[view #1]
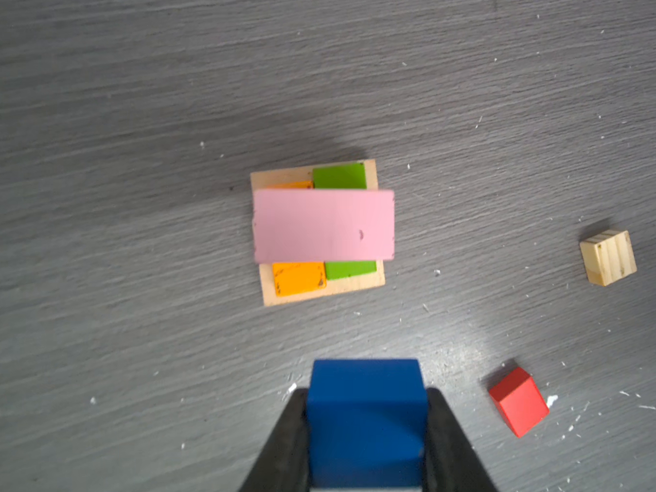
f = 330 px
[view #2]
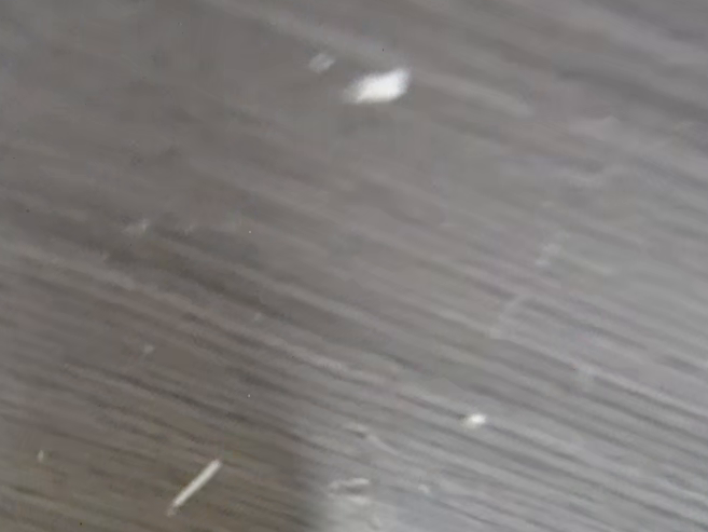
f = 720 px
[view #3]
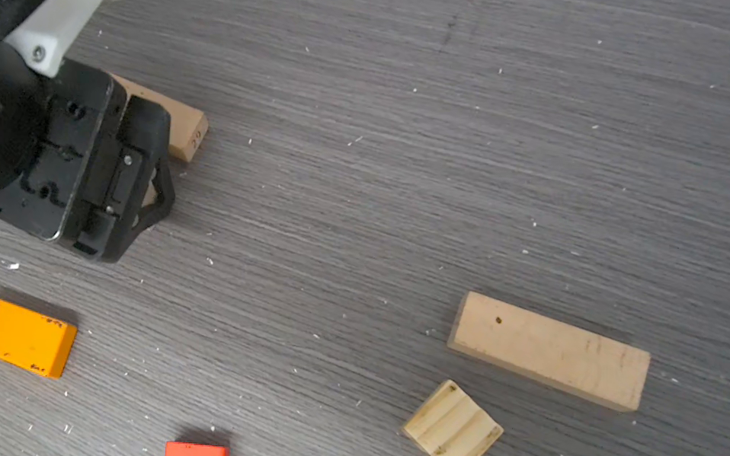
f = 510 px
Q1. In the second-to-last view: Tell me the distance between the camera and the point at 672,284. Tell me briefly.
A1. Looks like 11.9 cm.

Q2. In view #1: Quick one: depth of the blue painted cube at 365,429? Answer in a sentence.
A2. It's 7.8 cm away.

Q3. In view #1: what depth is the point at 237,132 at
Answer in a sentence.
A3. That's 20.3 cm.

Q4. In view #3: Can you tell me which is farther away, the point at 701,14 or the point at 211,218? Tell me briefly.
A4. the point at 701,14

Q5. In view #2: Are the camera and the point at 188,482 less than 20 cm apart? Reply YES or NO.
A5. YES

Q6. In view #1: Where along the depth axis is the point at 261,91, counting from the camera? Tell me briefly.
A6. Around 20.2 cm.

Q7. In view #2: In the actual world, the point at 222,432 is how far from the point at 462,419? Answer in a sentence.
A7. That's roughly 3.5 cm.

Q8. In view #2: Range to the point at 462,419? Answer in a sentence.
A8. I'd estimate 11.3 cm.

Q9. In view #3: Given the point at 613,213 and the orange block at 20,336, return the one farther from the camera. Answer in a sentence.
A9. The point at 613,213 is more distant.

